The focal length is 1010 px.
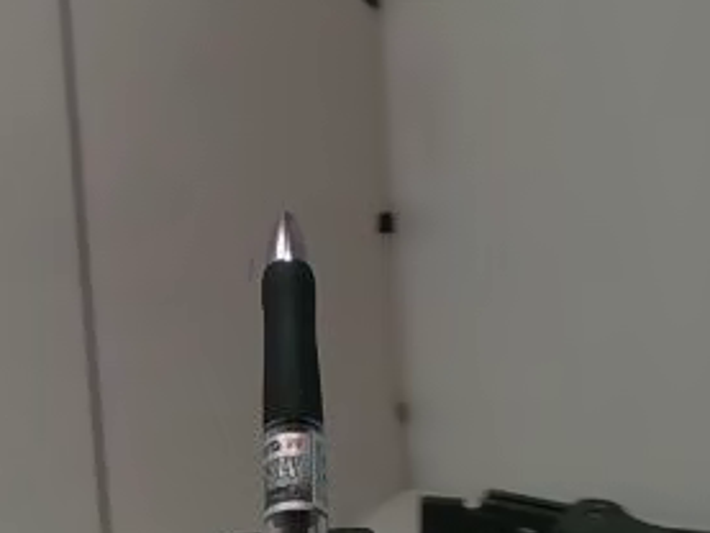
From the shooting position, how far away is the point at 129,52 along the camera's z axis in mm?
620

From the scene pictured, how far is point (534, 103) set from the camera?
0.884 meters

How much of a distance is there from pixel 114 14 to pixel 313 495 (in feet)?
1.645

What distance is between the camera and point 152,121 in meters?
0.642

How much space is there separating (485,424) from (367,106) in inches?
12.19

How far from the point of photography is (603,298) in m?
0.881

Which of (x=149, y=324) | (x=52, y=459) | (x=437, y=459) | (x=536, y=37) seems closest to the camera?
(x=52, y=459)

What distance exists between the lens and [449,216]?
36.72 inches

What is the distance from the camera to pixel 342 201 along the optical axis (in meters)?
0.871

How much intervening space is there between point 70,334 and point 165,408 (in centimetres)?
10.3

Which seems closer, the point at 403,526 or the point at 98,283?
the point at 98,283

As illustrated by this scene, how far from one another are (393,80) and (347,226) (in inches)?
6.19

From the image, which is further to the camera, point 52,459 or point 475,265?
point 475,265

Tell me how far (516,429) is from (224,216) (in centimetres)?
37.1

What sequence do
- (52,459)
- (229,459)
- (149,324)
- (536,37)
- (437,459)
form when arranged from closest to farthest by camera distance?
(52,459)
(149,324)
(229,459)
(536,37)
(437,459)

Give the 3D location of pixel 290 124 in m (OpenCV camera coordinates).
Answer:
(-0.051, -0.112, 0.792)

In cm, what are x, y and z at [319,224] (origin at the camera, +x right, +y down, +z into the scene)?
(-3.1, -3.5, 83.4)

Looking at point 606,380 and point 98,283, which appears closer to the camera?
point 98,283

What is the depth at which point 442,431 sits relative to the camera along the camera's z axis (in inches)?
38.13

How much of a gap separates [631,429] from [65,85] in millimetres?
564

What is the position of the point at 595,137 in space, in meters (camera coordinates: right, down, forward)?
(0.200, -0.109, 0.865)

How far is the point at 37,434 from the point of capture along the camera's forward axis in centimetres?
55.8

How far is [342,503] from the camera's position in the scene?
0.877 meters
